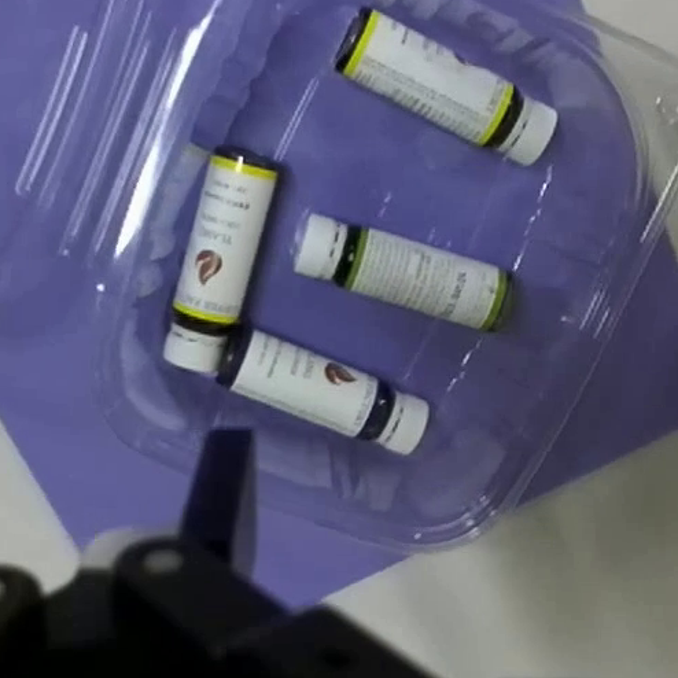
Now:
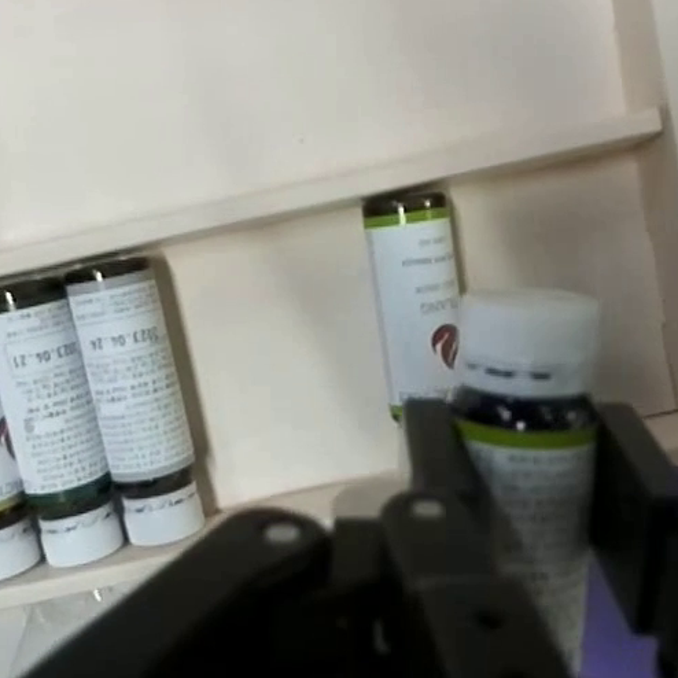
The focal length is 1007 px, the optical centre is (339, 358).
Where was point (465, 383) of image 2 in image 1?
moved
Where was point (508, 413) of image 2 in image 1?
moved
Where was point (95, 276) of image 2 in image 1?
out of view
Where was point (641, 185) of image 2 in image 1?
out of view
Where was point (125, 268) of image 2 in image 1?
out of view
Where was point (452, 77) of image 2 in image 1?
out of view
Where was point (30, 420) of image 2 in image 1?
out of view
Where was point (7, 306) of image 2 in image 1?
out of view
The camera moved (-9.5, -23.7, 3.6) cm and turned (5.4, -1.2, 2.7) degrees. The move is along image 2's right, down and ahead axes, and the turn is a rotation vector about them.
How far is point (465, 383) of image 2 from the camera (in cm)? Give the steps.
In image 1: it moved, so can't triangulate
Estimated depth ≈ 16.3 cm
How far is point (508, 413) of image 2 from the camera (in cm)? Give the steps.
In image 1: it moved, so can't triangulate
Estimated depth ≈ 15.8 cm
